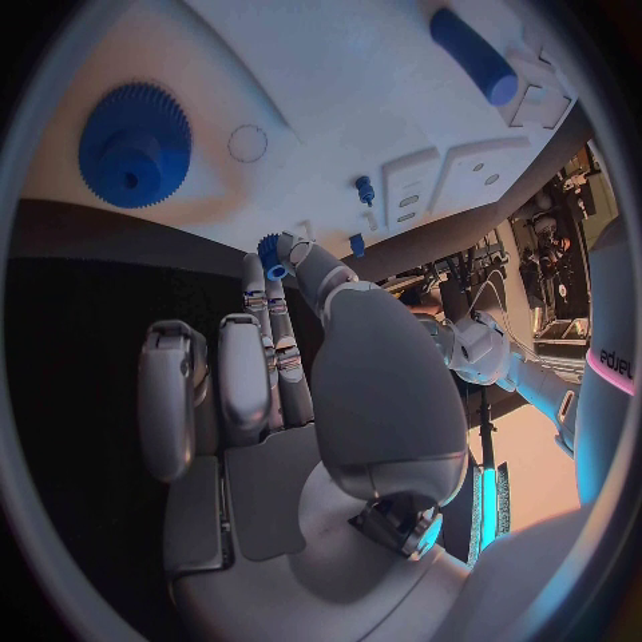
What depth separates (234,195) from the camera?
115mm

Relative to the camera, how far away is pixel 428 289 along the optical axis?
1339 millimetres

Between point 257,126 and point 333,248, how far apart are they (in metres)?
0.20

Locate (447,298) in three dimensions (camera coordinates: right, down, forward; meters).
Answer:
(1.010, -0.137, 1.171)

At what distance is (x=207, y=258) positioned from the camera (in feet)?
0.63

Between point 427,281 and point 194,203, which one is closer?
point 194,203

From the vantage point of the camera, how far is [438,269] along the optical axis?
1.15 m

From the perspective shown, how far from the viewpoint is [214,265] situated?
21.2cm

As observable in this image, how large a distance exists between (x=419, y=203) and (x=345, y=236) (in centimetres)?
10.3

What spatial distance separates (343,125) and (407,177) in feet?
0.27

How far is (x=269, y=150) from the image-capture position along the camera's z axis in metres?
0.09

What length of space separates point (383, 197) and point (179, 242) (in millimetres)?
214

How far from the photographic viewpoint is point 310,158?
0.11 m

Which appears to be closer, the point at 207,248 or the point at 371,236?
the point at 207,248

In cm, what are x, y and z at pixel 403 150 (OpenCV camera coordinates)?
(7.0, -11.0, 11.0)

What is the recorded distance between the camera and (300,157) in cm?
10.3

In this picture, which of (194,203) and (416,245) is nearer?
(194,203)
